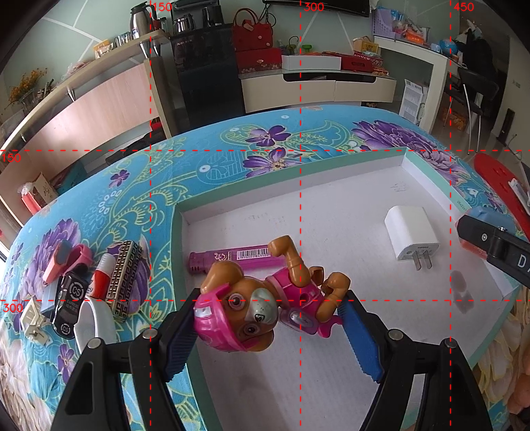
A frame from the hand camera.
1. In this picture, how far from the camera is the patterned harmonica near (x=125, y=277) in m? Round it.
Roughly 0.16 meters from the viewpoint.
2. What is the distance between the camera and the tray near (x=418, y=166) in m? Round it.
The camera is 0.21 meters from the tray near (x=418, y=166).
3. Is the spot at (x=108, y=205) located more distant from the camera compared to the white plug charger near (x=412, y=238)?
Yep.
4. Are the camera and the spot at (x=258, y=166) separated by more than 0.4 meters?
Nope.
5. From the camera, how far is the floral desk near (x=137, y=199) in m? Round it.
Its depth is about 0.24 meters.
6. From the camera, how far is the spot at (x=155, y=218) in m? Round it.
Approximately 0.22 meters.
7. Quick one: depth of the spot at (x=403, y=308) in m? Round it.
Estimated at 0.12 meters.
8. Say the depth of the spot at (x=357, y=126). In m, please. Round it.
Roughly 0.31 meters from the viewpoint.
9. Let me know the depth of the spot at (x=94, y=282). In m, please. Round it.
Roughly 0.15 meters from the viewpoint.
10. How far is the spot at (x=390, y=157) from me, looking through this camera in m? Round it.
The spot at (x=390, y=157) sits about 0.23 meters away.
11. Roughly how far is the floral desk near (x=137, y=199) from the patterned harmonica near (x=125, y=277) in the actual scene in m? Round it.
Straight line: 0.12 meters.
